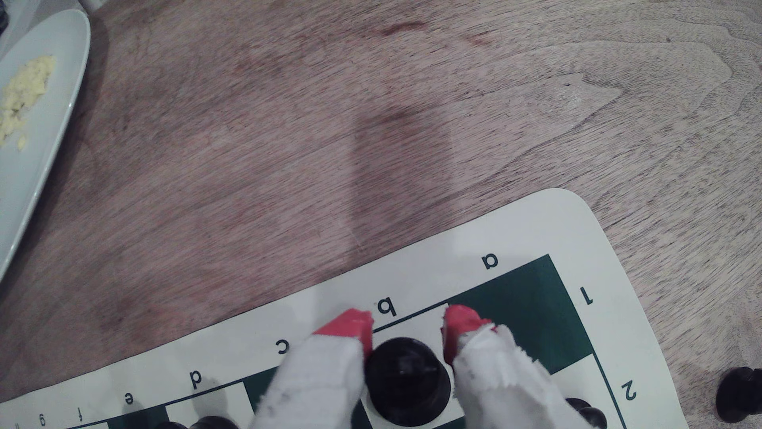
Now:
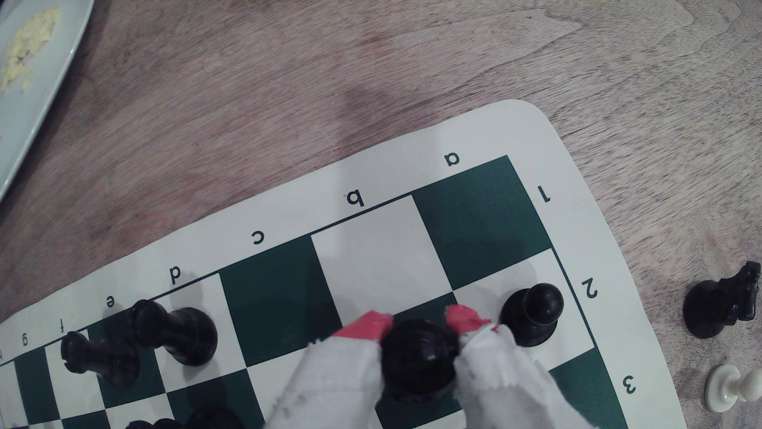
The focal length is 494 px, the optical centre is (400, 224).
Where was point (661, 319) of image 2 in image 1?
[695, 411]
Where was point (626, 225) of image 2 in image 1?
[667, 321]
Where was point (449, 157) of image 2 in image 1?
[487, 259]
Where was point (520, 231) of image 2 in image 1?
[562, 338]
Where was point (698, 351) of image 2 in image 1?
out of view
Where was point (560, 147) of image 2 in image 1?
[604, 241]
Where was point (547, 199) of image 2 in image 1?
[589, 301]
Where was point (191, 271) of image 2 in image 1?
[213, 378]
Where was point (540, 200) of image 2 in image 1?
[582, 303]
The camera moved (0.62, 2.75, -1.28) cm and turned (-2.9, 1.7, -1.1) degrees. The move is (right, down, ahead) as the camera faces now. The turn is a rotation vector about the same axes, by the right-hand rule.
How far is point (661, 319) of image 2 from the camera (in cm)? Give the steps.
In image 1: (695, 411)
Lens distortion: too large to triangulate
Estimated depth ≈ 14.7 cm
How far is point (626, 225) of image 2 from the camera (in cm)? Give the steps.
In image 1: (667, 321)
Lens distortion: too large to triangulate
Estimated depth ≈ 15.9 cm
